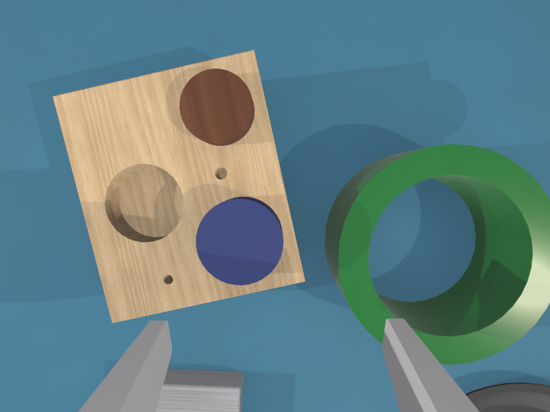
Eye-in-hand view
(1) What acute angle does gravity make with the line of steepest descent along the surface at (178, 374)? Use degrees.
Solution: 0°
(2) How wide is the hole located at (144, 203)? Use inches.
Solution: 1.4 inches
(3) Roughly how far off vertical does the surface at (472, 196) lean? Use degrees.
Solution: 0°
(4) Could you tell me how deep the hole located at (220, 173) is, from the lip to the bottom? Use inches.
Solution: 0.4 inches
